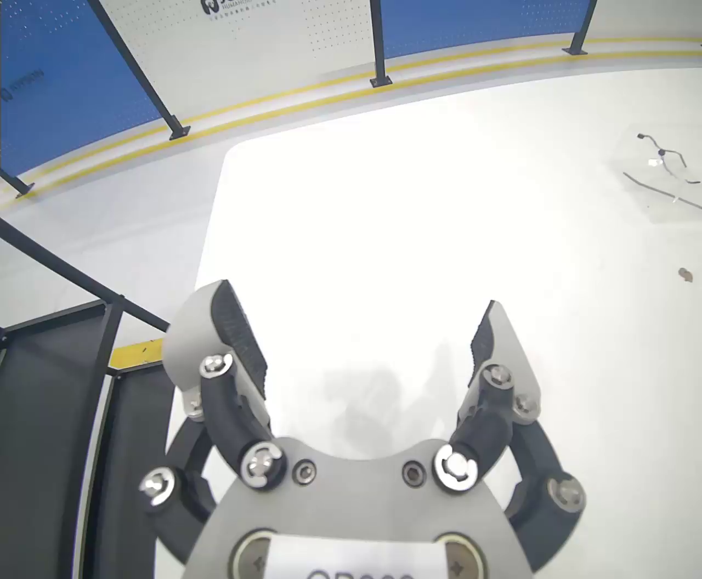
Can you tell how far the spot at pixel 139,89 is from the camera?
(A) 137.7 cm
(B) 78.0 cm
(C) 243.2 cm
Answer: A
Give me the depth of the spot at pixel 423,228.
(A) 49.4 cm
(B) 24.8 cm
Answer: B
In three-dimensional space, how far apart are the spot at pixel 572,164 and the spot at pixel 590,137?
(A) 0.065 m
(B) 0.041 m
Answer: A
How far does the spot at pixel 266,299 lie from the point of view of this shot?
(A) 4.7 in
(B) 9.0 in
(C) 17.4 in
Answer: B
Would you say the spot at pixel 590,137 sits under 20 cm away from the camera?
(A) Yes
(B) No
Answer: B
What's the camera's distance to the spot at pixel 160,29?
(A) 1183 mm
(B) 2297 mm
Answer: A
